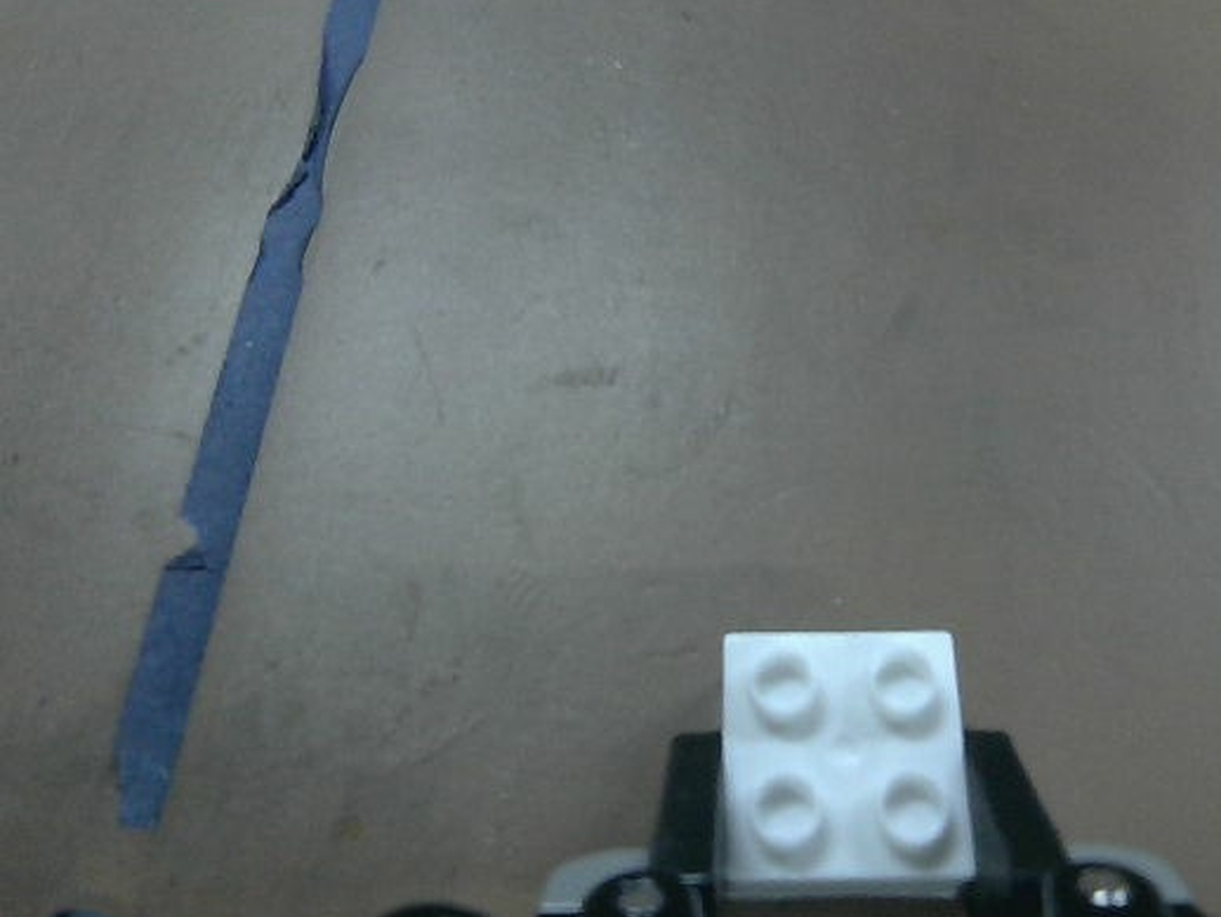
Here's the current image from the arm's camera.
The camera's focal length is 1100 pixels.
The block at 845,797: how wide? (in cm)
approximately 3.1 centimetres

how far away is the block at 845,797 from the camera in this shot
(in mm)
approximately 142 millimetres

